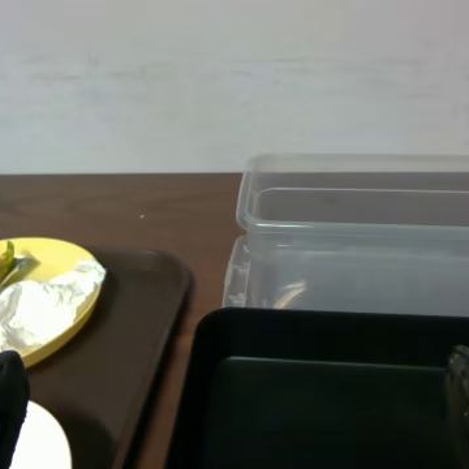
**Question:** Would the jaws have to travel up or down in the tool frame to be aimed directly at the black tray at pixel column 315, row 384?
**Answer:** Down

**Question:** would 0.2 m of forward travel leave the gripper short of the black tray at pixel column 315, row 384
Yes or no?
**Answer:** No

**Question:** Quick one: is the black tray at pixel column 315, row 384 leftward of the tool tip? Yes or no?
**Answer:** No

